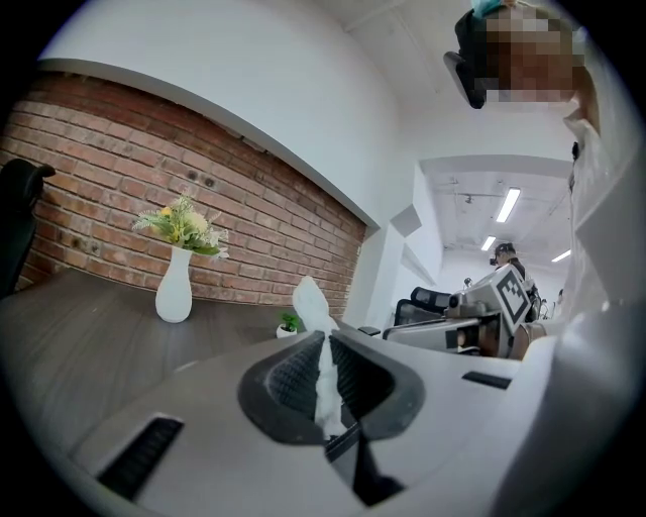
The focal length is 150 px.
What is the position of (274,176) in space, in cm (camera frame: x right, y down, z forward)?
(-23.0, -38.5, 64.1)

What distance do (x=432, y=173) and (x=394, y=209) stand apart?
0.66 m

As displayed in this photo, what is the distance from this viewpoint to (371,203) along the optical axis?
99.9cm

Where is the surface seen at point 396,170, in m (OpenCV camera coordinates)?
(0.625, -0.765, 1.133)

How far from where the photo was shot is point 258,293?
67.8cm

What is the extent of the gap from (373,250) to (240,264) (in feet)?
3.02

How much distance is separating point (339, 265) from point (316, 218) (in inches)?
14.75

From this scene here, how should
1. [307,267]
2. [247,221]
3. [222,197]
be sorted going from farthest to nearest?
[307,267], [247,221], [222,197]

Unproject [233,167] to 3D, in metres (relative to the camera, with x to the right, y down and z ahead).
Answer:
(-0.365, -0.373, 0.512)

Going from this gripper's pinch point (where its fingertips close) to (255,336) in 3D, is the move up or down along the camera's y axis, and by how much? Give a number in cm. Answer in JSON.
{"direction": "down", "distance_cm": 18.2}

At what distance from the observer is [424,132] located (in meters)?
1.07

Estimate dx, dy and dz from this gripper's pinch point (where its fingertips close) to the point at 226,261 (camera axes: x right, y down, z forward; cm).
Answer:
(-40.3, -4.4, 45.1)

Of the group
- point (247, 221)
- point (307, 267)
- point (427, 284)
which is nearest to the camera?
point (247, 221)

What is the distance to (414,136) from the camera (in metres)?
1.14

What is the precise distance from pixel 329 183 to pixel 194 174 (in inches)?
23.36

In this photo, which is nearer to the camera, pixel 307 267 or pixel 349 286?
pixel 307 267

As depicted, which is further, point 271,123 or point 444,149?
point 444,149

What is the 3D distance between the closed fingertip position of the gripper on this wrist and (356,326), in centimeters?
110.1

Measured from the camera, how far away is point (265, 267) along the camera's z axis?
0.69 metres

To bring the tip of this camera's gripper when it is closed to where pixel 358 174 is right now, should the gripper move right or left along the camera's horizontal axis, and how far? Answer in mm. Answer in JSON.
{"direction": "right", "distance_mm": 208}

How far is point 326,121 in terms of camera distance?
61.8 cm

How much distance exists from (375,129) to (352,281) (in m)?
1.21

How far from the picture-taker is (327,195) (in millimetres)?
887

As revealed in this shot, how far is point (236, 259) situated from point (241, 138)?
51.7 centimetres

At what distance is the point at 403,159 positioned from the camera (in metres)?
1.11

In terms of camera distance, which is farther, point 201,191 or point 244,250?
point 244,250

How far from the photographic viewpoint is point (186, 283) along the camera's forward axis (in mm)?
331
